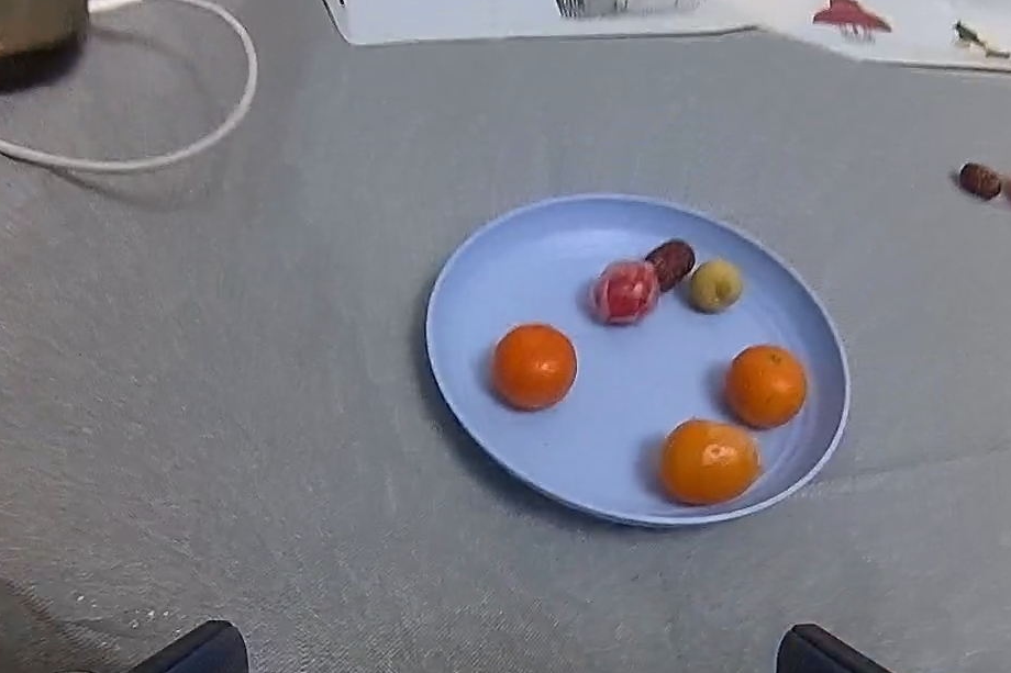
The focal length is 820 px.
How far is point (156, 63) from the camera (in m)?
0.29
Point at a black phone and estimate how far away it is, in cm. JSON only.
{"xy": [20, 34], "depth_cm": 24.0}
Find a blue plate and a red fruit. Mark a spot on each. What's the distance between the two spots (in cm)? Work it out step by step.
Blue plate: at (648, 377), depth ≈ 37.8 cm
Red fruit: at (624, 292), depth ≈ 38.3 cm
Gap in the image plane ≈ 4.2 cm
Depth gap = 38.3 - 37.8 = 0.5 cm
Total distance = sqrt(gap in the image plane^2 + depth gap^2) = sqrt(4.2^2 + 0.5^2) = 4.2 cm
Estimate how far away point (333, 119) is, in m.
0.46
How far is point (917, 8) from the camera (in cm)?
63.6
